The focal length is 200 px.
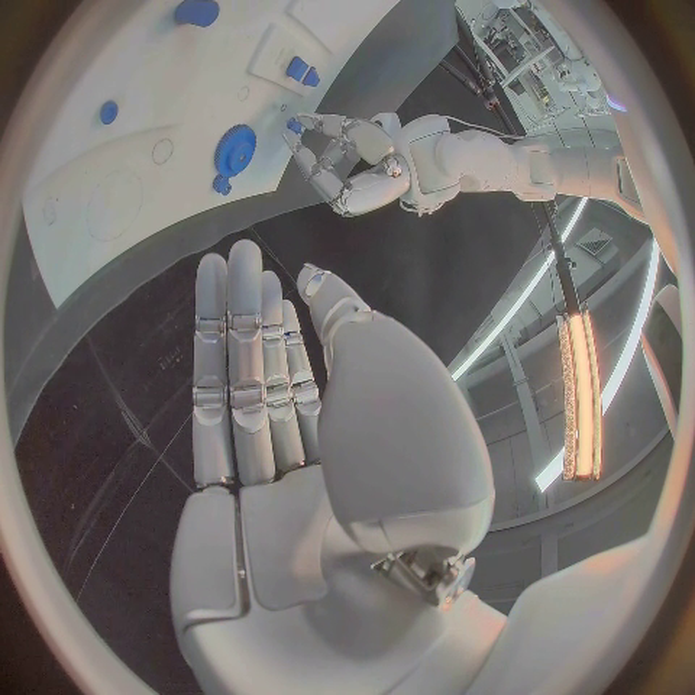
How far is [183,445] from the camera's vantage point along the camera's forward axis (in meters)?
0.519

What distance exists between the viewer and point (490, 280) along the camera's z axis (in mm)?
893

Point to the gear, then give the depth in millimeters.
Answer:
[230,149], 168 millimeters

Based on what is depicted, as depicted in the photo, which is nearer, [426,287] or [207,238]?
[207,238]

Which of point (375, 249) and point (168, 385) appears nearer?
point (168, 385)

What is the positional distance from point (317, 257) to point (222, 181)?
861mm

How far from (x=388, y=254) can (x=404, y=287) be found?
17.3 centimetres

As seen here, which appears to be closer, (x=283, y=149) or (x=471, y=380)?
(x=283, y=149)

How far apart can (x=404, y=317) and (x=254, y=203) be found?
945mm

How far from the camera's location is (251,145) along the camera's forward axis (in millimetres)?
185

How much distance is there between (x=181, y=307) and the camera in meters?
0.608

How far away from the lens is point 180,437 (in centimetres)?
51.6

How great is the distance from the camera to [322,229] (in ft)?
3.122

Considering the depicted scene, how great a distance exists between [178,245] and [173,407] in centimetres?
53.3

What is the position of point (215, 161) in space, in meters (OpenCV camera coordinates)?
(-0.156, -0.186, 0.171)

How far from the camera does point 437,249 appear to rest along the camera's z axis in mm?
890

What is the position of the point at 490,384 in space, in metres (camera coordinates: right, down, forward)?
(2.091, 0.414, 2.235)

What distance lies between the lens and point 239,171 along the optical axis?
0.661 feet
